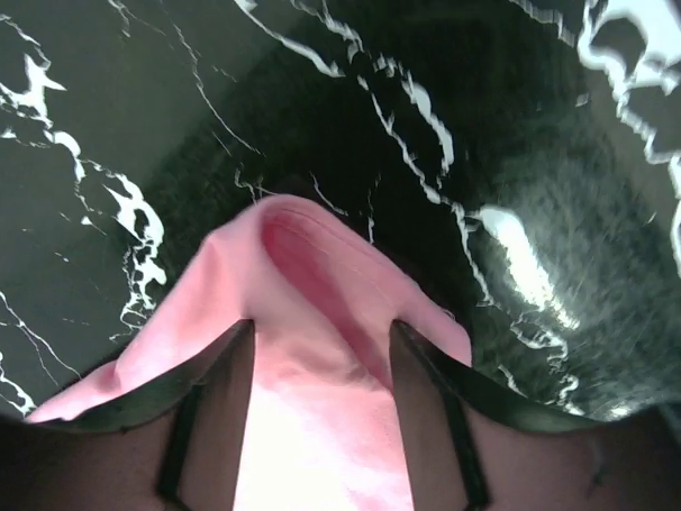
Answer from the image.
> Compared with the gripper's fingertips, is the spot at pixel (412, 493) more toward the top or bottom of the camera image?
Bottom
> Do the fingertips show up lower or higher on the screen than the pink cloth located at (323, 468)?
Higher
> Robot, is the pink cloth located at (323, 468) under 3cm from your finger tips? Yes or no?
No
